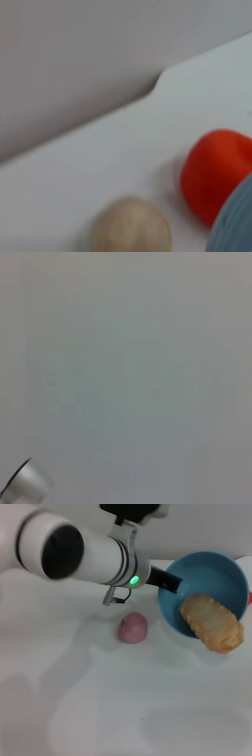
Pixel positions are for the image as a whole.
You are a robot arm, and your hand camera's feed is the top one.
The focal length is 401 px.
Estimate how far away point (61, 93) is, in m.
0.390
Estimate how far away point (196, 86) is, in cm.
46.4
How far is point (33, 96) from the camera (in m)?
0.367
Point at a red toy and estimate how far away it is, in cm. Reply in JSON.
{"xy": [220, 173], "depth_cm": 31.4}
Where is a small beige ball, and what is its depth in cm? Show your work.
Location: (132, 229)
Endpoints: (93, 224), (169, 224)
Apparent size = 169 − 93 = 76 px
Actual size ≈ 5.6 cm
Distance from the camera = focal length × actual size / apparent size = 401 × 5.6 / 76 = 29.5 cm
